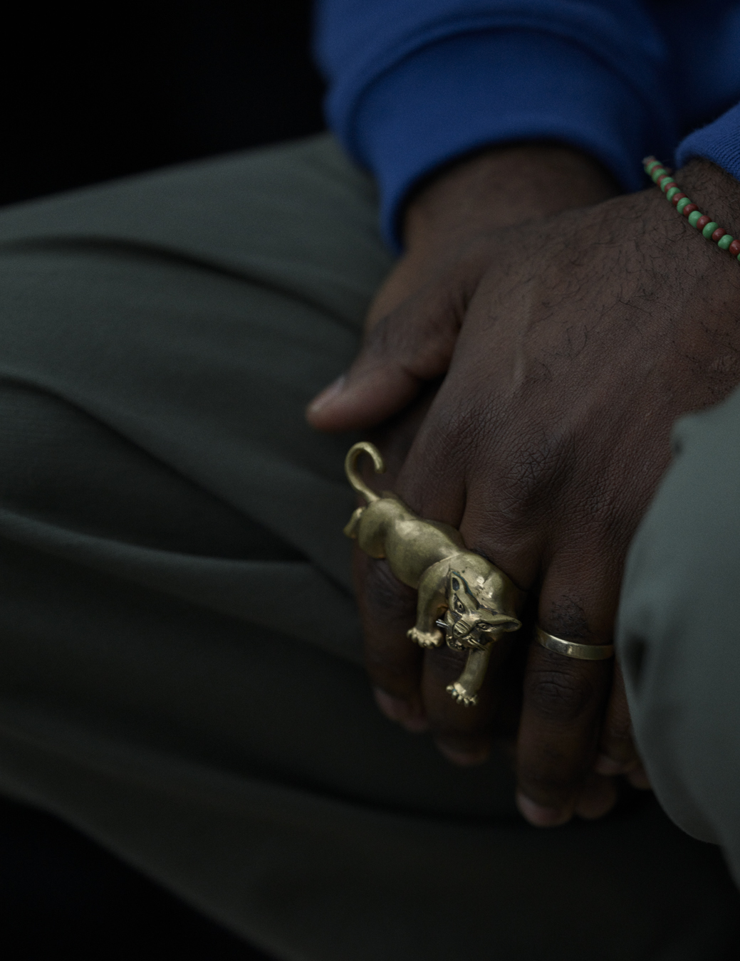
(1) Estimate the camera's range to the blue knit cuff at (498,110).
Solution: 32.8 cm
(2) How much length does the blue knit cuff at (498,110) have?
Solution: 9.3 cm
